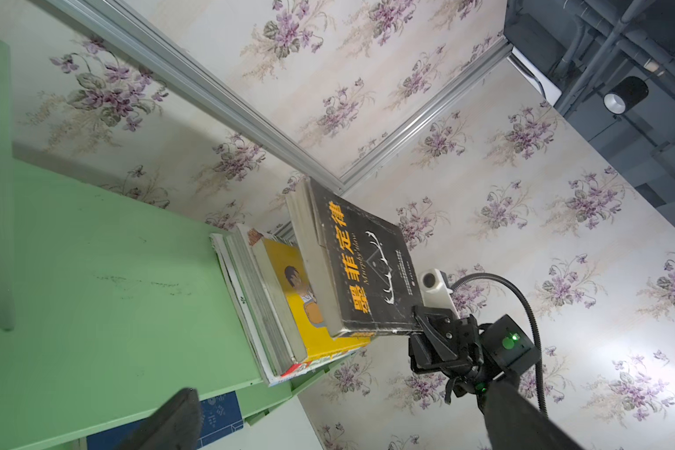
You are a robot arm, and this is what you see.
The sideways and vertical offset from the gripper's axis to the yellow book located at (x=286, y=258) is 7.9 centimetres left and 11.4 centimetres down.
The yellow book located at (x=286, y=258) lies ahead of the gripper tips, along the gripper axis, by 26.6 centimetres.
